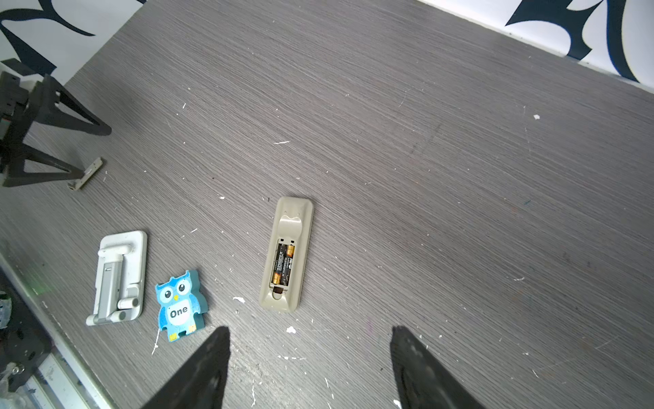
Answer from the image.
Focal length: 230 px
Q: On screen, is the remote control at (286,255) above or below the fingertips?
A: above
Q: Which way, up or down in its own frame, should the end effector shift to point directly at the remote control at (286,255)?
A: down
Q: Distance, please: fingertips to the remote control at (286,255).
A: around 19.0 cm
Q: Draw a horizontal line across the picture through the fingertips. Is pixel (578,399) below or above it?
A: below
